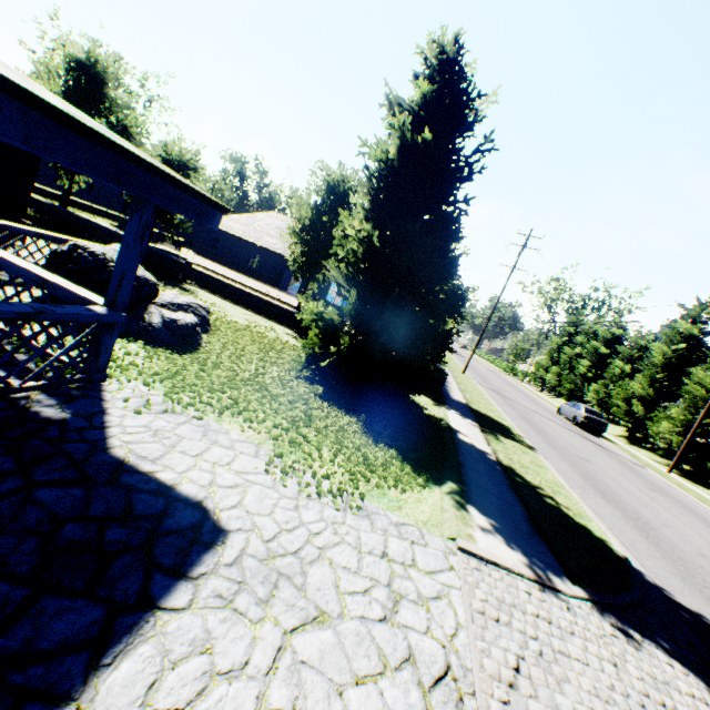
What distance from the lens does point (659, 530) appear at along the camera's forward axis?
9.23 m

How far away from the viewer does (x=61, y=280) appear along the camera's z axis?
517 cm

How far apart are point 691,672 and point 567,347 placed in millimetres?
47182

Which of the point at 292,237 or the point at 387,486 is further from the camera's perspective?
the point at 292,237

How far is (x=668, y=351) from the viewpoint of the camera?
27.2 metres

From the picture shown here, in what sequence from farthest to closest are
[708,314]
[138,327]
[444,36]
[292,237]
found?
1. [708,314]
2. [292,237]
3. [444,36]
4. [138,327]

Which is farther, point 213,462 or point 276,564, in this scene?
point 213,462

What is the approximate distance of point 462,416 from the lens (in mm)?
12469

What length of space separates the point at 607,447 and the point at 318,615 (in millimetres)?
24590

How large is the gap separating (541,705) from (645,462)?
2455 cm

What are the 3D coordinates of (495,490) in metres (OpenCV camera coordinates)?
(2.75, 2.66, 6.95)

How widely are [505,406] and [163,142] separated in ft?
74.9

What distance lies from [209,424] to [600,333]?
44042 mm

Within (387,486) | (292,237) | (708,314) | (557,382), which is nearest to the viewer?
(387,486)

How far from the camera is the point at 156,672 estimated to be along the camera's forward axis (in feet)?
7.03

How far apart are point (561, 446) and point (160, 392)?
15.9 metres

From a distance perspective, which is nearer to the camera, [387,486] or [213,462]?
[213,462]

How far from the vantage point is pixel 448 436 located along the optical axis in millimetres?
9305

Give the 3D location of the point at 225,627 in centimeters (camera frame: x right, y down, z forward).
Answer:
(-93, 196, 256)

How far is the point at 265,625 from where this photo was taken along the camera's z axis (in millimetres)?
2689

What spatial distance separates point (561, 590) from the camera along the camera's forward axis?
4.57m

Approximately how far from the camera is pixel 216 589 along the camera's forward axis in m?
2.80

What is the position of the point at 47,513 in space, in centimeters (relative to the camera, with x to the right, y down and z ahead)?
(-246, 127, 284)
